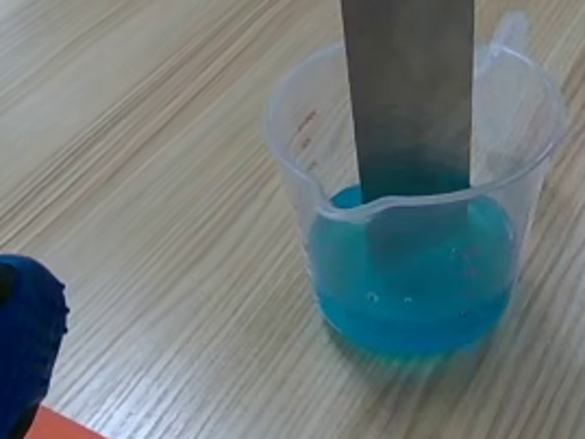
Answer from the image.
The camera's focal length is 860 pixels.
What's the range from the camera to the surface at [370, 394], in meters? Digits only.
0.294
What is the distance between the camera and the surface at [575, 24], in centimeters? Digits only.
45.6
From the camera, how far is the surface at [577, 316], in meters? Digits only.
0.309
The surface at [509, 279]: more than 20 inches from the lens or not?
no
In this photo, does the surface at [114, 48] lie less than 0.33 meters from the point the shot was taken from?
no
